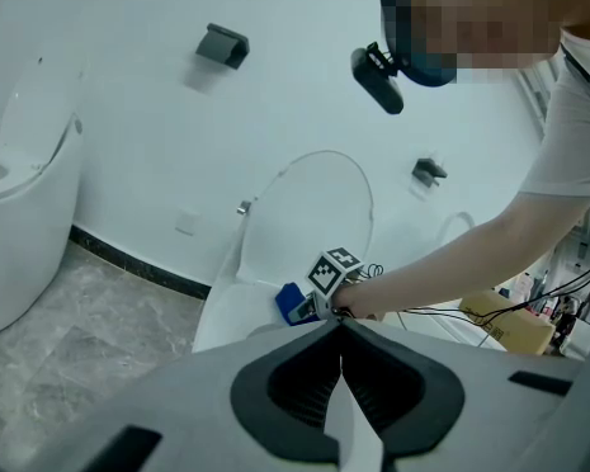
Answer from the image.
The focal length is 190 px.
Estimate the real-world distance between point [317, 253] and point [358, 107]. [mm] Return JSON.
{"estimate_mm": 680}

Is point [388, 232] nearer to the point the photo was taken from than point [320, 137]? Return JSON.
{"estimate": false}

Of point [402, 201] and point [358, 107], which lies nearer to the camera? Return JSON.
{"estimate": "point [358, 107]"}

Please tell me the depth of point [414, 340] as seen from the camera. [mm] Return JSON.
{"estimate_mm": 73}

Is point [317, 253] more than 300 mm from where the picture was taken? Return JSON.
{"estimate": true}

Can you tell how far point [426, 168] is from the camera, in mm? Return JSON.
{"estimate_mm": 804}

Point [388, 232] to point [414, 340], how far, in mm? Return JSON.
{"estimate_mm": 976}

